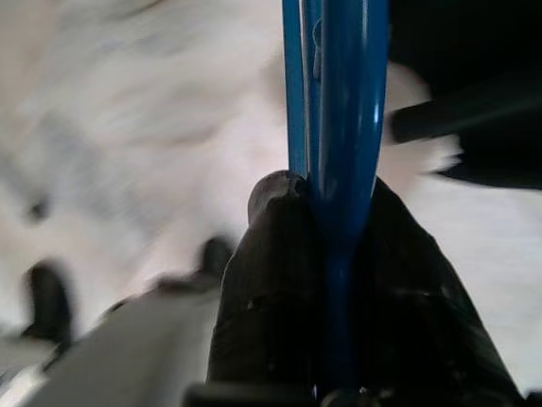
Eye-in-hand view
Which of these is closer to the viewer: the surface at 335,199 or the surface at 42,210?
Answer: the surface at 335,199
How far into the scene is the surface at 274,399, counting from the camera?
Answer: 63 millimeters
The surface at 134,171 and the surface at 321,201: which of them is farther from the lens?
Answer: the surface at 134,171
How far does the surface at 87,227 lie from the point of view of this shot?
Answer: 606 millimeters
